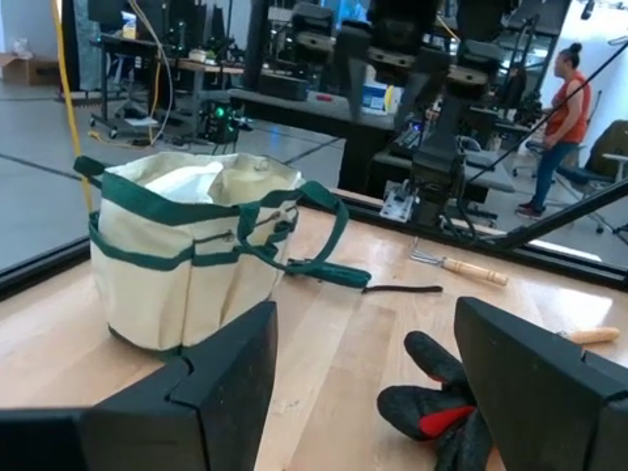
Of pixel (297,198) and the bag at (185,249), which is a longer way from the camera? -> pixel (297,198)
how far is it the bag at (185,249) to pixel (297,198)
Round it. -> 0.13 m
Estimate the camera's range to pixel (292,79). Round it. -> 1.12 m
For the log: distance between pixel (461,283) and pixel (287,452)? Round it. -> 0.39 m
